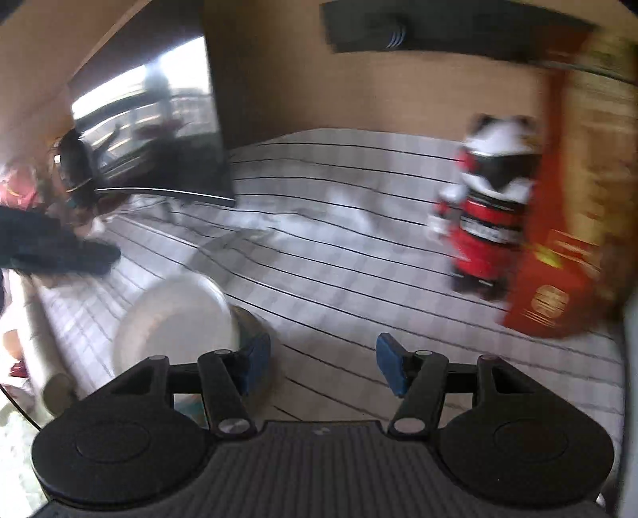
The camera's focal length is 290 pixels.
The distance from the camera to the spot at (328, 174) is 485 mm.
When the spot at (420, 208) and the spot at (316, 396) are compared by camera distance, the farther is the spot at (420, 208).
Of the spot at (361, 93) and the spot at (342, 36), the more remote from the camera is the spot at (361, 93).
The spot at (316, 396) and the spot at (361, 93) are 428 mm apart.
The distance from the camera to the spot at (485, 181) is 267 mm.
Measured in 3D, the distance from the spot at (342, 36) to the spot at (420, 208) is 295 mm.
